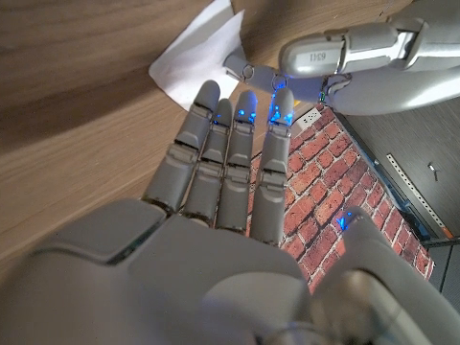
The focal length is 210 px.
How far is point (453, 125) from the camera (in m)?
1.466
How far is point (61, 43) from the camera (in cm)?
9.8
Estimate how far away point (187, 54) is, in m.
0.155
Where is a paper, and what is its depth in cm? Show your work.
Pixel: (187, 65)
Edges: (173, 98), (240, 27)
Size in the image = √((240 − 173)² + (98 − 27)²) = 98 px
Physical size ≈ 7.7 cm
Depth = focal length × physical size / size in the image = 210 × 7.7 / 98 = 16.5 cm
